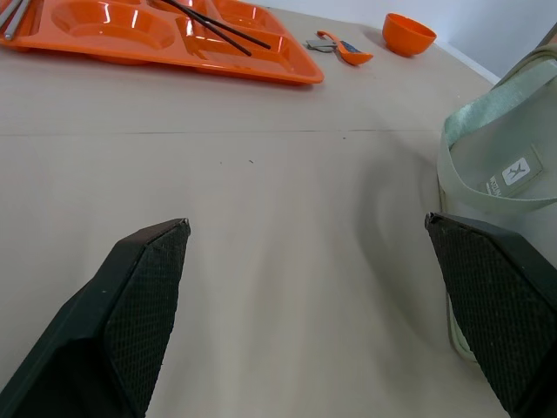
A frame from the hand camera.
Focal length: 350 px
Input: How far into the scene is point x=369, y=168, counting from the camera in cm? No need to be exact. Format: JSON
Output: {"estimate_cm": 33}
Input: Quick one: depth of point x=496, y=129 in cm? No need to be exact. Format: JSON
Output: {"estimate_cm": 26}
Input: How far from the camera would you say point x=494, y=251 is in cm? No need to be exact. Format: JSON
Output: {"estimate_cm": 7}
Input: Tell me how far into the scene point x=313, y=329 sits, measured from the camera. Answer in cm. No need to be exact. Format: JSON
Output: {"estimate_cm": 19}
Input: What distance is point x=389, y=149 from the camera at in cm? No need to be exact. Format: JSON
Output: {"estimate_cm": 37}
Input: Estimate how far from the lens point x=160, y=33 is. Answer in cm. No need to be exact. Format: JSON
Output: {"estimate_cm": 37}
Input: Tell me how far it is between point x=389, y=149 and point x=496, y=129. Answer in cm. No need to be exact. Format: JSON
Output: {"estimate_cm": 12}
